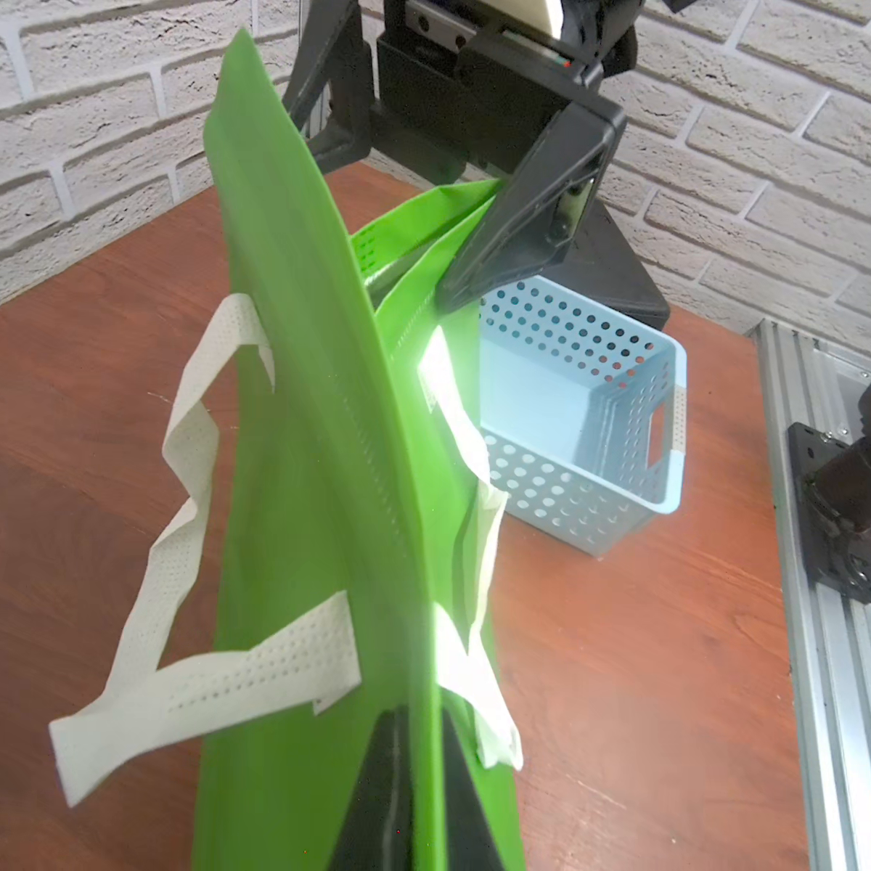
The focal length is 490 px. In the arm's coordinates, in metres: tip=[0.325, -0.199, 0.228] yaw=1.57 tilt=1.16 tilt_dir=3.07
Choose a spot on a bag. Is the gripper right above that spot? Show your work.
Bag: pixel (365, 778)
Where the gripper would land: (415, 725)
Error right in the picture ≈ -0.011 m
Error up in the picture ≈ -0.010 m
Picture right, in the arm's axes = (cos(yaw), sin(yaw)) = (cos(1.57), sin(1.57)) = (0.001, 1.000)
Picture up, in the arm's axes = (-sin(yaw), cos(yaw)) = (-1.000, 0.001)
Move = error right × picture right + error up × picture up = -0.011 × (0.001, 1.000) + (-0.010) × (-1.000, 0.001) = (0.010, -0.011) m
Goal = tip + move = (0.325, -0.199) + (0.010, -0.011) = (0.335, -0.210) m
Length of the move = √(0.010² + (-0.011)²) = 0.015 m
Lined up (within 0.02 m)? 0.015 < 0.02, so yes
